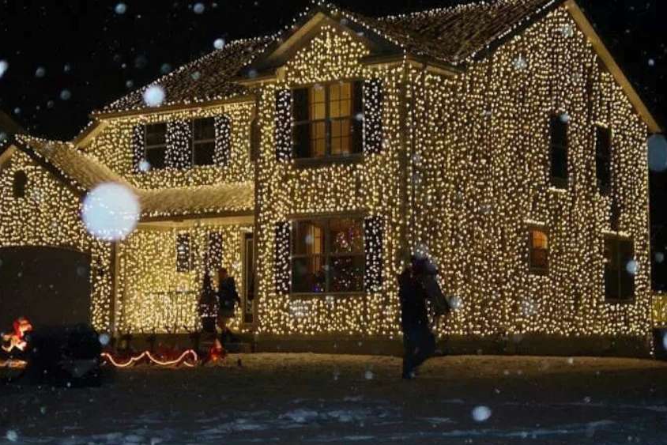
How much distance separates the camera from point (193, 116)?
29.7 m

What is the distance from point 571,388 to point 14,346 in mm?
10447

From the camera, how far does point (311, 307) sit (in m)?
25.8

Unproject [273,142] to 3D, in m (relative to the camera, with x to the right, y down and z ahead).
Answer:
(-1.24, -1.66, 26.59)

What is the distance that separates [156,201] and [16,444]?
1850 centimetres

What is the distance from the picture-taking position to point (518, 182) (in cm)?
2735

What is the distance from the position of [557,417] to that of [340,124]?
1405 centimetres

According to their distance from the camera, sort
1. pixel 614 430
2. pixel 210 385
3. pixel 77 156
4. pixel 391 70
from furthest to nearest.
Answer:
pixel 77 156
pixel 391 70
pixel 210 385
pixel 614 430

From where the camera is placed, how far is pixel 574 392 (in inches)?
615

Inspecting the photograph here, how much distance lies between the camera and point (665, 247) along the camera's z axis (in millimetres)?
48959

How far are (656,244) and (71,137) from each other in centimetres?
2269

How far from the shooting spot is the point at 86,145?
3177 centimetres

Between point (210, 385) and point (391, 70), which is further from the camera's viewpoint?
point (391, 70)

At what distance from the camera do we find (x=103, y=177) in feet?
98.6

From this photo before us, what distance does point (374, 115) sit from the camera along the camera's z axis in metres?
25.2

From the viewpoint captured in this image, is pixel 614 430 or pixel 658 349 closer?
pixel 614 430

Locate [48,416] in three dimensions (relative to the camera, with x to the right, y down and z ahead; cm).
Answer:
(-299, 203, 1341)

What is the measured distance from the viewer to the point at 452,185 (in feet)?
84.4

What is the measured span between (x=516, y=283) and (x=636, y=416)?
47.6ft

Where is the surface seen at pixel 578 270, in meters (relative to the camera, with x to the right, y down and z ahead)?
(5.56, 1.09, 29.08)

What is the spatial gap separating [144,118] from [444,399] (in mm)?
17472

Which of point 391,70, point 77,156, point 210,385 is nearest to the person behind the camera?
point 210,385

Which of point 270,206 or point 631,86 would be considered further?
point 631,86
